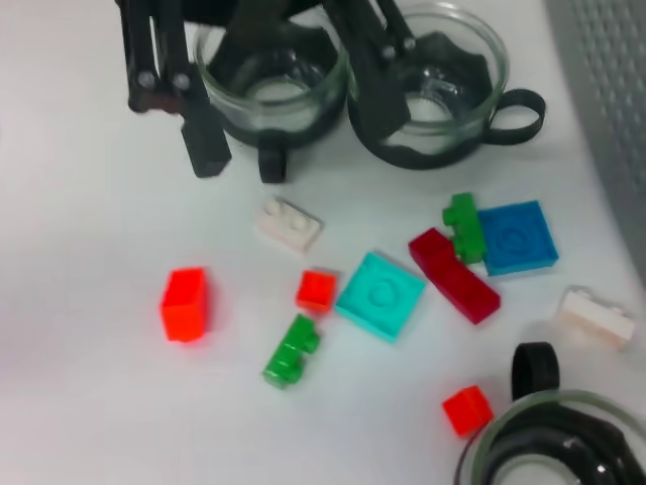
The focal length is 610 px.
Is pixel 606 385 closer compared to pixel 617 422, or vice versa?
pixel 617 422

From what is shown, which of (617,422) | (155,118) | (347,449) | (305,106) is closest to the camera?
(617,422)

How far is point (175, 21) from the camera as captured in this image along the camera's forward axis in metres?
0.197

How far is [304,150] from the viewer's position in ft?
1.080

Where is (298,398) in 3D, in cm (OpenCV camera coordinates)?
(-1.4, 6.8, 27.2)

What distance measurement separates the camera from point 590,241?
11.83 inches

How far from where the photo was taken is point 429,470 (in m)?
0.258

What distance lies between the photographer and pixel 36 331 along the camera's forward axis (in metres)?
0.290

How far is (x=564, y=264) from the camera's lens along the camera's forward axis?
296 mm

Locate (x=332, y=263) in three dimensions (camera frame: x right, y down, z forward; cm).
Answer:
(0.2, 0.8, 30.0)

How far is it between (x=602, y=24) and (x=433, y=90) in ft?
0.281

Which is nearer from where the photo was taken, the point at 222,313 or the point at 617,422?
the point at 617,422

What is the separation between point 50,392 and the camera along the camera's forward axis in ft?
0.908

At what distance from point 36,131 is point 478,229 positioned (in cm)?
24.4

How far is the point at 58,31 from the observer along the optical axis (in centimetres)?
37.2

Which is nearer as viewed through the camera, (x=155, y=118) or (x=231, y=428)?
(x=231, y=428)

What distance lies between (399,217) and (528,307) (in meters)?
0.075

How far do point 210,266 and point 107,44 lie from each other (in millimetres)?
162

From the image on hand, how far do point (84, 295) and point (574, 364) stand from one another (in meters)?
0.231

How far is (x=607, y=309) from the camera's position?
10.80 inches

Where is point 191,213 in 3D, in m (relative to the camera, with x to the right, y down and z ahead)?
(-0.071, -0.017, 0.315)

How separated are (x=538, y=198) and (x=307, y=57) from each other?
14.4 centimetres

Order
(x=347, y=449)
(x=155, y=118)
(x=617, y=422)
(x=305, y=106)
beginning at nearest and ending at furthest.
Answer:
1. (x=617, y=422)
2. (x=347, y=449)
3. (x=305, y=106)
4. (x=155, y=118)
